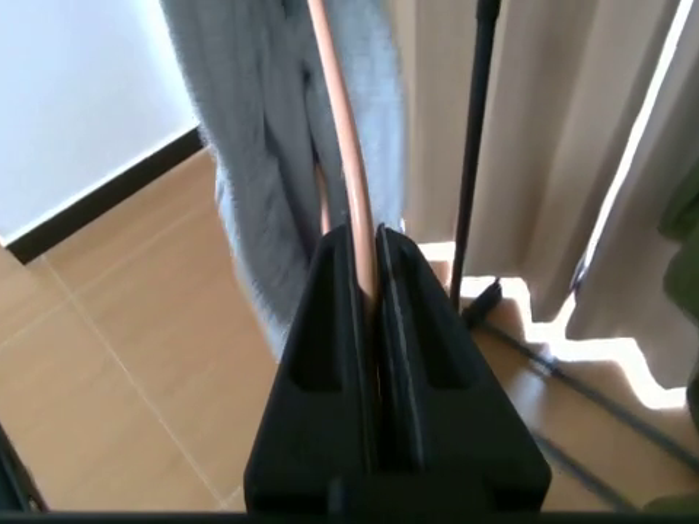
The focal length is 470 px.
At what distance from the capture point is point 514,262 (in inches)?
40.18

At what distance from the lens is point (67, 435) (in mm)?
1196

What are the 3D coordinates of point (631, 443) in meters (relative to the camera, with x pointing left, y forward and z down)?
(-0.527, 0.889, 0.339)

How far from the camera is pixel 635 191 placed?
0.702 m

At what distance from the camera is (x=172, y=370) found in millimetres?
1271

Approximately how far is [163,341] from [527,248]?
3.289 ft

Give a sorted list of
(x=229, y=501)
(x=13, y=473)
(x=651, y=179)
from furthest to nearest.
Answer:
(x=229, y=501), (x=651, y=179), (x=13, y=473)

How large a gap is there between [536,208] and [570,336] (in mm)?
335

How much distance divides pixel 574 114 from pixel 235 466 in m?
0.988

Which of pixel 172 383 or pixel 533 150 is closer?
pixel 533 150

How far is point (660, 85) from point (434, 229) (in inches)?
23.51

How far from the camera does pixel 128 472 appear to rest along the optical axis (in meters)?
1.111

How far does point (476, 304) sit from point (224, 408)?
673mm

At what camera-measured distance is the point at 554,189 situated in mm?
814

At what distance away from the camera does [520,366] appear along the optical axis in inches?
40.06

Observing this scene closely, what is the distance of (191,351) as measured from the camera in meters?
1.294

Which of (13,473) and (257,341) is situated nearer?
(13,473)

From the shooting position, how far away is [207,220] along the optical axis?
1.577 m

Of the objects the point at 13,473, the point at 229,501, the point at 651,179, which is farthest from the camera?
the point at 229,501

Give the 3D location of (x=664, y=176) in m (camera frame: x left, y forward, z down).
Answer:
(-0.433, 0.656, -0.117)

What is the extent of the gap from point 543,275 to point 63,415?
1.269 m

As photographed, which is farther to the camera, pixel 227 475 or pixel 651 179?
pixel 227 475

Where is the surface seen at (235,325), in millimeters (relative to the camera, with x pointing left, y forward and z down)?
(322, 1315, 179)
